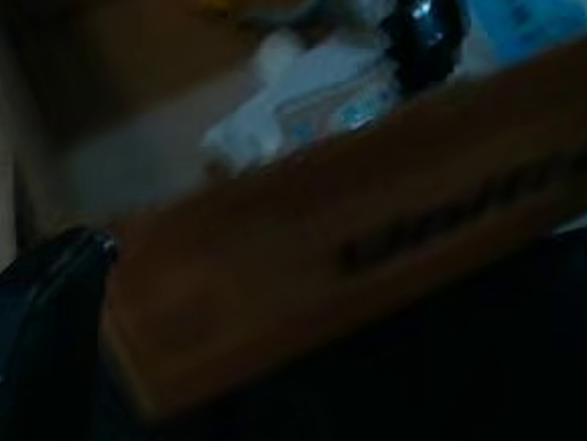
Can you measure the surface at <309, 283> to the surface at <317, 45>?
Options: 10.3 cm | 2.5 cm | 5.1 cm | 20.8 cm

20.8 cm

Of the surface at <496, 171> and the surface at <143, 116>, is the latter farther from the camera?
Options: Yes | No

Yes

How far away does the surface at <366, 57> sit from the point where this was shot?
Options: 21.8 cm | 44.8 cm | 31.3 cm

44.8 cm

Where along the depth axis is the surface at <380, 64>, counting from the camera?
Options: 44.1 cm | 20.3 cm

44.1 cm

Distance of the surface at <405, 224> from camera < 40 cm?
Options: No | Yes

Yes

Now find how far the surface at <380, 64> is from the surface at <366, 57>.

1.1 cm.

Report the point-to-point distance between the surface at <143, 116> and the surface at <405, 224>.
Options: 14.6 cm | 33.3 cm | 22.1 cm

22.1 cm

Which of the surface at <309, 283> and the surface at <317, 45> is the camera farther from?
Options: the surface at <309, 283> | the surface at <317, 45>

the surface at <317, 45>

